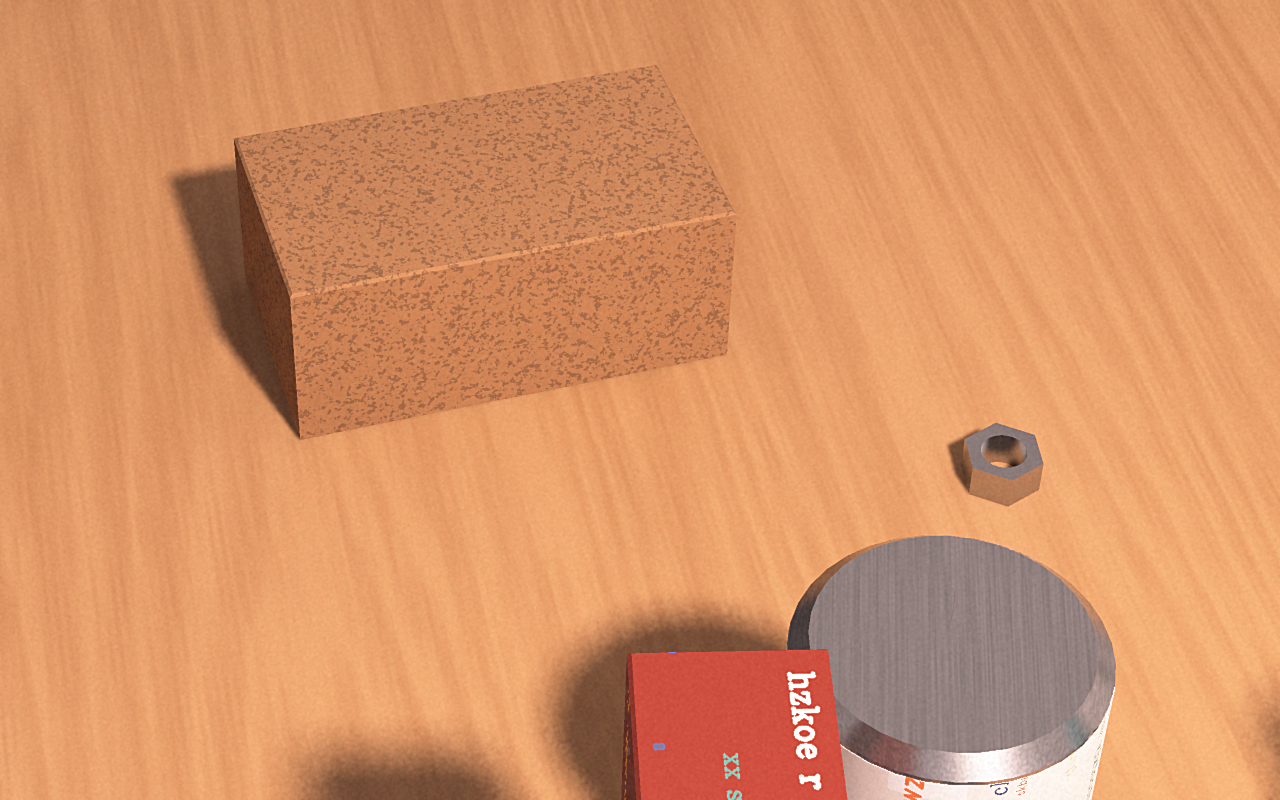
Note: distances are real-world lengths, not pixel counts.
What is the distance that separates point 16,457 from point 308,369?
0.274 ft

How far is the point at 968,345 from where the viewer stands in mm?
833

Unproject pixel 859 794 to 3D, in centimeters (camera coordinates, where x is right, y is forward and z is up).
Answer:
(4.3, 57.8, -7.8)

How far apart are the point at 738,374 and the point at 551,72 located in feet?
0.483

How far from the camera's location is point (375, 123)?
81.3 centimetres

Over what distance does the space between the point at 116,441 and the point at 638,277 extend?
0.485 feet

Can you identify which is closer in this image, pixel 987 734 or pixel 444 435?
pixel 987 734

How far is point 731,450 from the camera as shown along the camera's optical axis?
0.799 metres

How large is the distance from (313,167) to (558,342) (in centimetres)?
8.2

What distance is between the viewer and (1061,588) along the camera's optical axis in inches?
23.58

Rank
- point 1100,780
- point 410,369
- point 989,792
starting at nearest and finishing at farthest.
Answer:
point 989,792 < point 1100,780 < point 410,369

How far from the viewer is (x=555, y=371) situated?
2.654 ft

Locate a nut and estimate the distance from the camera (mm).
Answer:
(1003,451), 796 mm

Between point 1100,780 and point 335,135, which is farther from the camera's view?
point 335,135

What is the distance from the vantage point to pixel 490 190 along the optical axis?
2.604ft

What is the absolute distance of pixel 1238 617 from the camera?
2.494 ft

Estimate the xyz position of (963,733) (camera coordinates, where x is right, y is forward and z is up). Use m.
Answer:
(0.063, 0.570, -0.065)

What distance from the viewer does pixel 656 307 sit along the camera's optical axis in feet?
2.640
